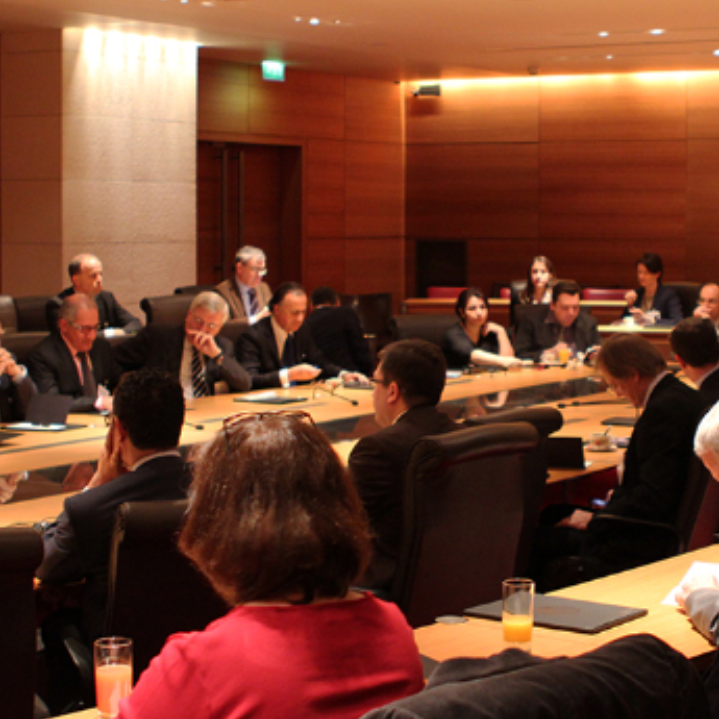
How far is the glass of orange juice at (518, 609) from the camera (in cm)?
308.2
